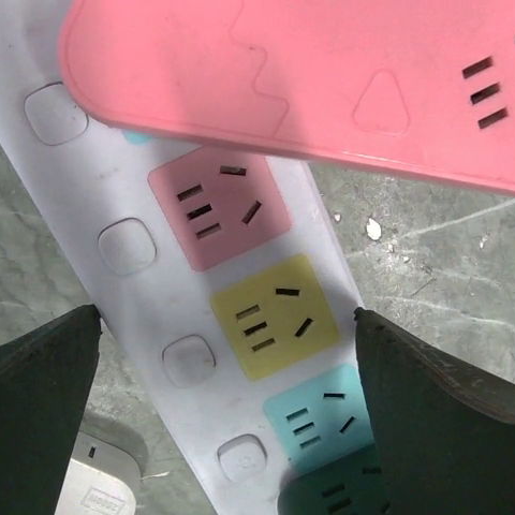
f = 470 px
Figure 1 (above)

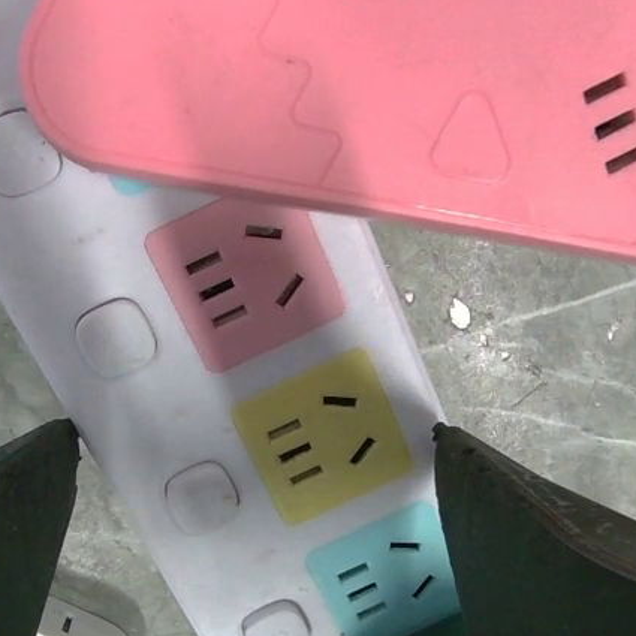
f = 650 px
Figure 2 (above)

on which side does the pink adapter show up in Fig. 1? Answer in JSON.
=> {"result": "right"}
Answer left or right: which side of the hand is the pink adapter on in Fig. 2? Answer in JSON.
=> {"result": "right"}
